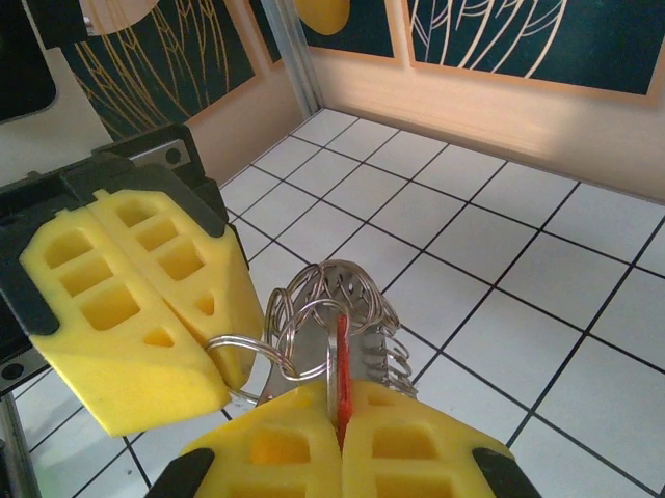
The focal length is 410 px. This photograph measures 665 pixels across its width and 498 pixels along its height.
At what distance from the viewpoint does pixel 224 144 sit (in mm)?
786

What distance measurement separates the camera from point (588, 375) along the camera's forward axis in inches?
14.71

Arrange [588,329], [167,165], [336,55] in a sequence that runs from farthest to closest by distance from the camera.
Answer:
[336,55], [588,329], [167,165]

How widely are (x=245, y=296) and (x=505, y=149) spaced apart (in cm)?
59.4

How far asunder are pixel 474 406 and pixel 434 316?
0.105m

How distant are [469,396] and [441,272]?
0.154 metres

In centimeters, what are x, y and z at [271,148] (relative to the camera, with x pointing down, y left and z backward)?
(-20.1, 11.6, -79.0)

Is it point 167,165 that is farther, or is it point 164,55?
point 164,55

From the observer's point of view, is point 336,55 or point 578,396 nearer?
point 578,396

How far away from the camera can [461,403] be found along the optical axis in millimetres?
389

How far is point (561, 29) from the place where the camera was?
44.7 centimetres

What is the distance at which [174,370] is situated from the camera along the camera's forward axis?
84 millimetres

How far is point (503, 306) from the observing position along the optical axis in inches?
17.39

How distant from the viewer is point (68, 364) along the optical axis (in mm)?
84

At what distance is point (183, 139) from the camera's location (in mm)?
158

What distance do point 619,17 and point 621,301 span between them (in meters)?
0.283

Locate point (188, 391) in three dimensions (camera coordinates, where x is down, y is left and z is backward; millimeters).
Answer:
(30, 31, -88)

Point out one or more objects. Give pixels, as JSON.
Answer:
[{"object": "key", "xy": [340, 358]}, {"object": "keyring", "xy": [358, 285]}]
